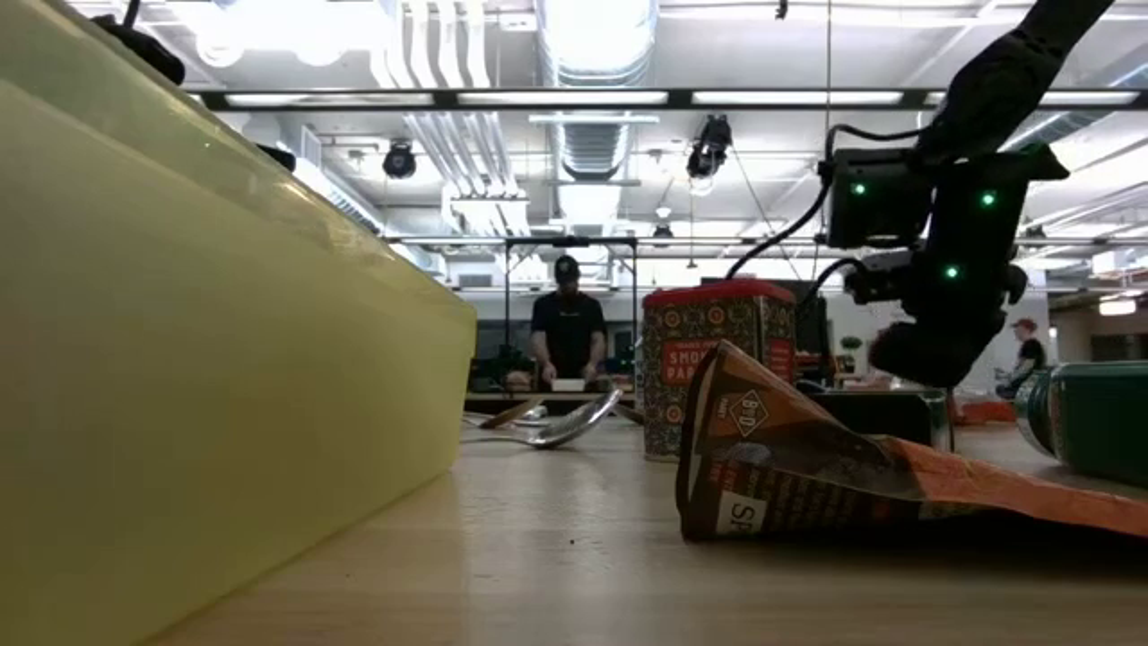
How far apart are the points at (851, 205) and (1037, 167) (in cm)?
11.6
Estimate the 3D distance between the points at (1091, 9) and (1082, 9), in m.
0.005
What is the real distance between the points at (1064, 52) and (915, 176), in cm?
12.5
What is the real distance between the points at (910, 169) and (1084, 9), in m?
0.15
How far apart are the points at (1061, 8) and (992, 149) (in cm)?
10.0
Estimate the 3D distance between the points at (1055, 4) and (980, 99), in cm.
9.6
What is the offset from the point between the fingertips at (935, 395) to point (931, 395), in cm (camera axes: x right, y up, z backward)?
-0.6, 0.1, 0.4
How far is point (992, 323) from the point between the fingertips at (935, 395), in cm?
7.7
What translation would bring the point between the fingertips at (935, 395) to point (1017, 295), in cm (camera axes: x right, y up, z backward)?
4.9, 8.8, 3.3
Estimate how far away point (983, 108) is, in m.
0.40
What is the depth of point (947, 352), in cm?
41.6
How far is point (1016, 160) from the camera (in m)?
0.41
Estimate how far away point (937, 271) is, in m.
0.45
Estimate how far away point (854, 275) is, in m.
0.49
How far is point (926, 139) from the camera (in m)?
0.42
